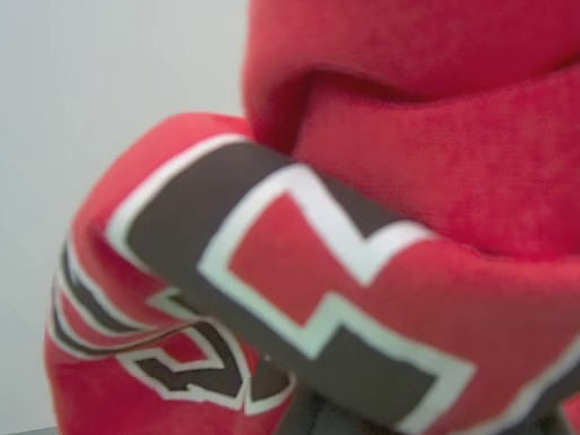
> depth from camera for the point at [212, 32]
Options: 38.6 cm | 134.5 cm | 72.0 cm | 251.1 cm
72.0 cm
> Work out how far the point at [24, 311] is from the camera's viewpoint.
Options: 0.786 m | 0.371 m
0.786 m
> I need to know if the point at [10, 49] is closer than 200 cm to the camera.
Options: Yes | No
Yes
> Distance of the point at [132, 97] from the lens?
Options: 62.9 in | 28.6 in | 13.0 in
28.6 in
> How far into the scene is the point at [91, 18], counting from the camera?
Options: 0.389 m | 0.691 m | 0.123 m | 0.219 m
0.691 m
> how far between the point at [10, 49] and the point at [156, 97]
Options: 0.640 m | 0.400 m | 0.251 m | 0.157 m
0.157 m
